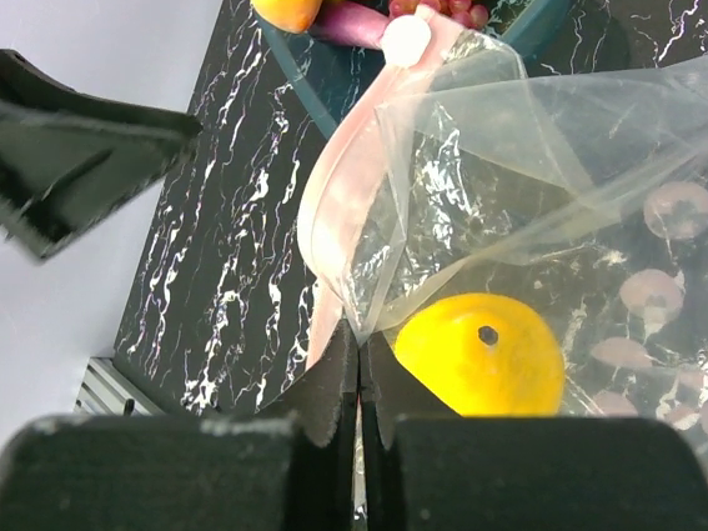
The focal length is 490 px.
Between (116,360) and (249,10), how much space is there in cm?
55.2

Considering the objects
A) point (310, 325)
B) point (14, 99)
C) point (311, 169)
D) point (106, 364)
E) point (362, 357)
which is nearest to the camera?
point (362, 357)

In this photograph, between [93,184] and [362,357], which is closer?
[362,357]

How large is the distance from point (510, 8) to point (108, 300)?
2.300 feet

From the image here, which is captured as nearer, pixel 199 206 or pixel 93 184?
pixel 93 184

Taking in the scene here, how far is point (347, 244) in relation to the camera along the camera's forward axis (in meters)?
0.15

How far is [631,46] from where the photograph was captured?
0.35 metres

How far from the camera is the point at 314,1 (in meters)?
0.49

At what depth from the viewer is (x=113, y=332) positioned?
0.79 metres

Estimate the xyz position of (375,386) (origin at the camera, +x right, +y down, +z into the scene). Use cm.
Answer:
(0.4, 2.3, 9.4)

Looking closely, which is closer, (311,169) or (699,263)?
(699,263)

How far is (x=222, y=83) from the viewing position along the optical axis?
0.70 meters

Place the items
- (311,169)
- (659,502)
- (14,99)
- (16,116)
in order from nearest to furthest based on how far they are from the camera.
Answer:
(659,502) → (16,116) → (14,99) → (311,169)

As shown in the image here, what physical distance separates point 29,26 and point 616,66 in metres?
0.69

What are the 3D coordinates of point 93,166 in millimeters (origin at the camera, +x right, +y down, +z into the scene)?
(-121, -46, 229)

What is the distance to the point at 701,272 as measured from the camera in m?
0.29

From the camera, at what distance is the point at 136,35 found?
721 mm

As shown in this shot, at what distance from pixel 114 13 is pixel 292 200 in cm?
41.3

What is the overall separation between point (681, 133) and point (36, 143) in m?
0.37

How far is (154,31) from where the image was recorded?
736 millimetres

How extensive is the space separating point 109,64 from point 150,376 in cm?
44.8

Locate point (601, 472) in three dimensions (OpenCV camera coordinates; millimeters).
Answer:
(16, 14, 31)

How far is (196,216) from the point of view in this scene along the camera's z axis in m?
0.68
